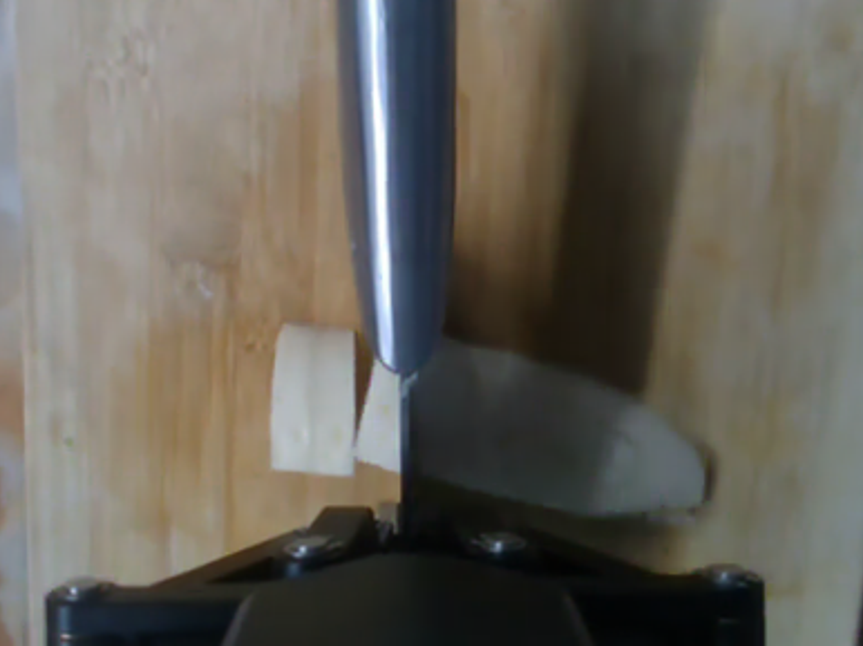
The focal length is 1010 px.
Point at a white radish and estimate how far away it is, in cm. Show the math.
Position in the image: (530, 434)
Opposite edges: (542, 507), (577, 375)
Apparent size = √((577 − 542)² + (507 − 375)²) = 137 px
Physical size ≈ 3.6 cm
Distance from the camera = focal length × physical size / apparent size = 1010 × 3.6 / 137 = 26.5 cm
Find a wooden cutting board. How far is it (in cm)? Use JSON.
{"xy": [150, 133], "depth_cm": 26.2}
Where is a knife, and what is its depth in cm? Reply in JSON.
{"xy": [390, 108], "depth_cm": 14.3}
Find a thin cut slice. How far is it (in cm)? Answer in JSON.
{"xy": [307, 399], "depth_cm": 26.1}
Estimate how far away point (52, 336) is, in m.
0.272
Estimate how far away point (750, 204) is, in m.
0.264
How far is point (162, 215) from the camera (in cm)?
26.6
